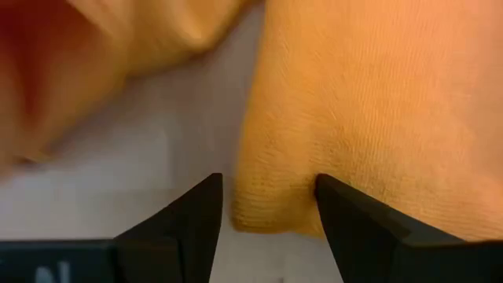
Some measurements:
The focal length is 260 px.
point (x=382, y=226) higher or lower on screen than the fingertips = lower
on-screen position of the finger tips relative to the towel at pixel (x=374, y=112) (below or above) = below
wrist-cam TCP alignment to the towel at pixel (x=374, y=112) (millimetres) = 43 right; 28 up
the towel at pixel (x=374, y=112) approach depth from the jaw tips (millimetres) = 13
